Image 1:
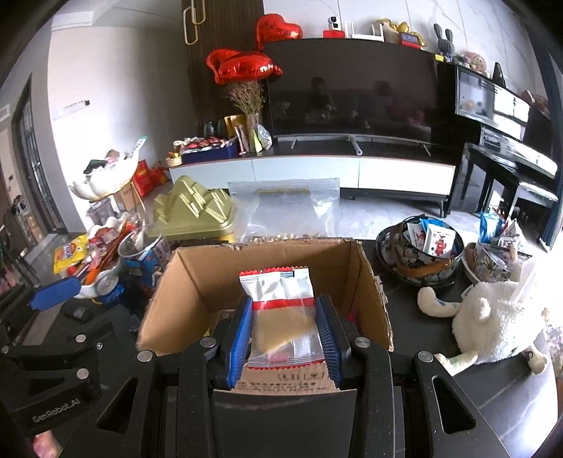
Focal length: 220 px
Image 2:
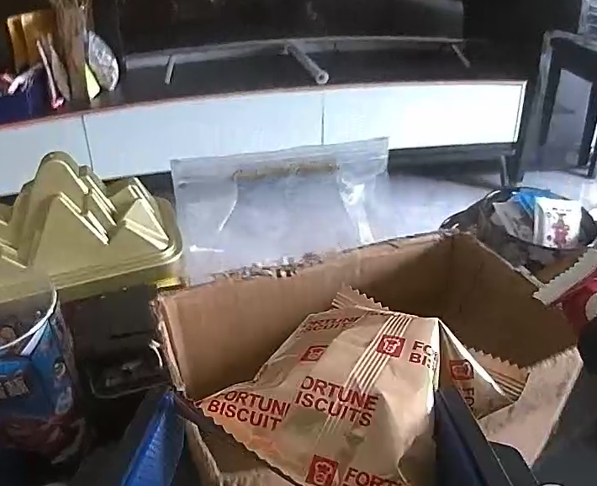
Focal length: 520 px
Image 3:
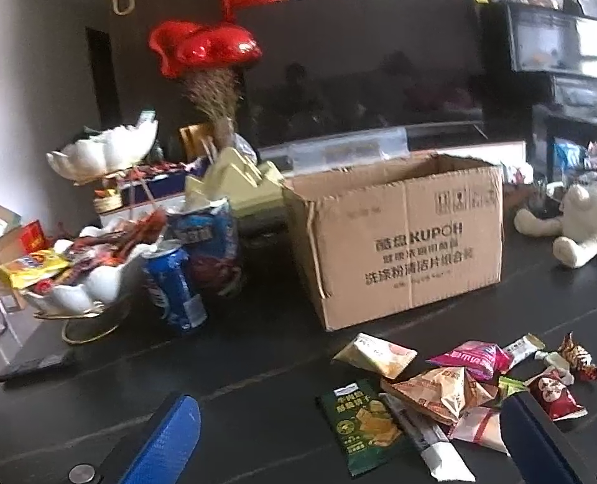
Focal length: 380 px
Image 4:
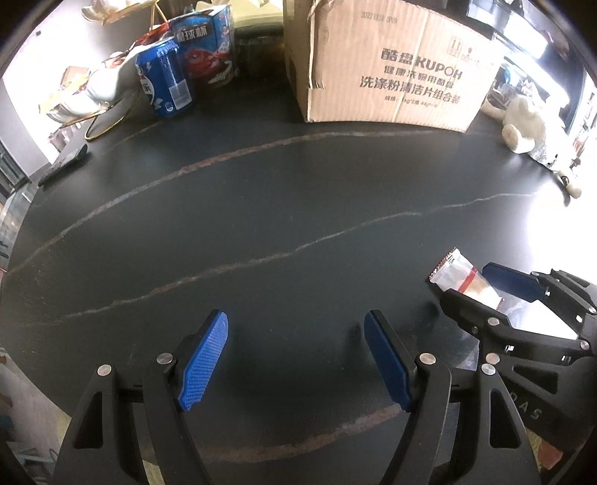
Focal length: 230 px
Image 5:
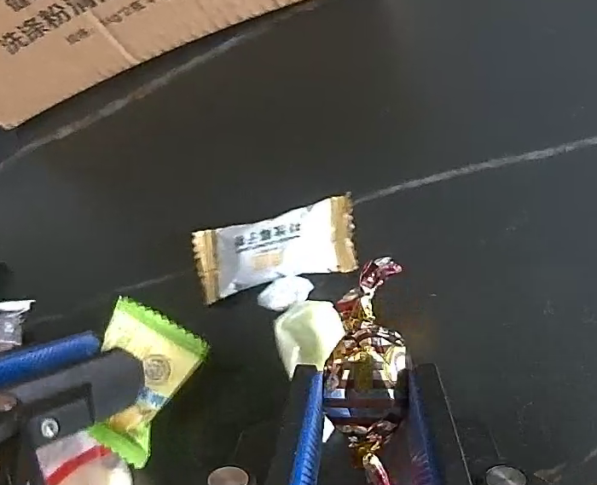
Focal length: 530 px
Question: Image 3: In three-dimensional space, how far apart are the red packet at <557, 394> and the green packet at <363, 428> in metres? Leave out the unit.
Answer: 0.162

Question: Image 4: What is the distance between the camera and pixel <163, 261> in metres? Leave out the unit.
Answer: 0.150

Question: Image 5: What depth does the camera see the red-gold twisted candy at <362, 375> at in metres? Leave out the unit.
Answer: 0.118

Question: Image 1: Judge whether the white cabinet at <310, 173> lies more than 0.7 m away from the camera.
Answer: yes

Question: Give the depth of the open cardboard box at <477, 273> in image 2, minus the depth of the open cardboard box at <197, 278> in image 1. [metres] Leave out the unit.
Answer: 0.073

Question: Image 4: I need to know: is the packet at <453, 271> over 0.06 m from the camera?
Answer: yes

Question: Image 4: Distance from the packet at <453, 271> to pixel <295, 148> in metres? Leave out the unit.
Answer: 0.169

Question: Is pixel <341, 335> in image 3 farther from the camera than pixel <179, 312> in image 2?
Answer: yes

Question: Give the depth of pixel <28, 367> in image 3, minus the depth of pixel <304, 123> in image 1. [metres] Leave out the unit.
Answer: -0.880

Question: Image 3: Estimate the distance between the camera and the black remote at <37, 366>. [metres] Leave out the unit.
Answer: 0.436

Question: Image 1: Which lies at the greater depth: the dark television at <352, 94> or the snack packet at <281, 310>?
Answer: dark television

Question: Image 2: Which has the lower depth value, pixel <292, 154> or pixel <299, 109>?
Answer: pixel <292, 154>

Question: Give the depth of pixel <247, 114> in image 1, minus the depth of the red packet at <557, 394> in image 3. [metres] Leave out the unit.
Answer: 1.042

